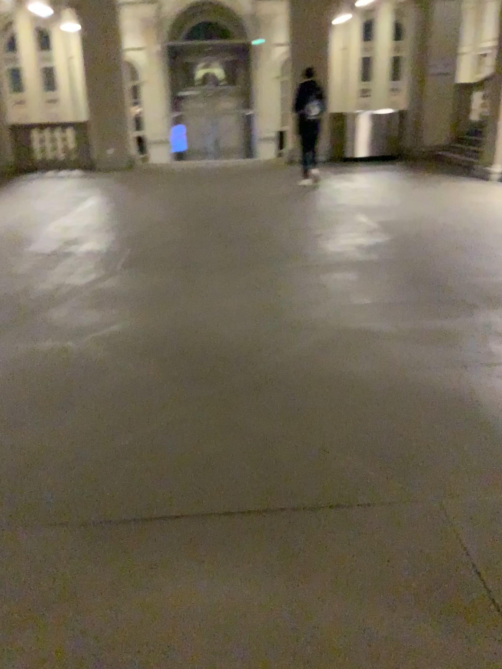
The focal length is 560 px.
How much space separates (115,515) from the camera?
192cm

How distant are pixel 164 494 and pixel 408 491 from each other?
2.85 feet

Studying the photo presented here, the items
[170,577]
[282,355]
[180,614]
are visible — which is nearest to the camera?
[180,614]

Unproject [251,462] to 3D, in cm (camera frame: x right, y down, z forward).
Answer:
(0, 53, 219)

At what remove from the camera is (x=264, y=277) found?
14.6ft

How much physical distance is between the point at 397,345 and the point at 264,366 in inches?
31.0

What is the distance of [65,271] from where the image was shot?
479cm

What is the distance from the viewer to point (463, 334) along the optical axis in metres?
3.30

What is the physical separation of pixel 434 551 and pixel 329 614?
414mm

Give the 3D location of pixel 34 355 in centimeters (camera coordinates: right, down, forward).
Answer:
(-123, 16, 319)

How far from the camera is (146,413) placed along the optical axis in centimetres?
255

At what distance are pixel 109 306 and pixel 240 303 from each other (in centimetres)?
92

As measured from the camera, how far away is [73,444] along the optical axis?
2.33 m

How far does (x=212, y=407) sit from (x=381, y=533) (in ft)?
3.36

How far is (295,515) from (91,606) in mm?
700

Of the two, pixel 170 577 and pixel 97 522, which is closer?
pixel 170 577

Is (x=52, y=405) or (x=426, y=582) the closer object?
(x=426, y=582)

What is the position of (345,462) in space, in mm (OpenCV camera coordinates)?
(368, 523, 2168)

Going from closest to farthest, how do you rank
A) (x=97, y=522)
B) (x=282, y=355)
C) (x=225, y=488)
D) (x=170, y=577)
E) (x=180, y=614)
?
(x=180, y=614), (x=170, y=577), (x=97, y=522), (x=225, y=488), (x=282, y=355)

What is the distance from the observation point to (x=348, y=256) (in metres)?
4.96

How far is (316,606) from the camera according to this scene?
61.1 inches

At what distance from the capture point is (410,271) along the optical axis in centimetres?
448

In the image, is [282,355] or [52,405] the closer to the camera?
[52,405]
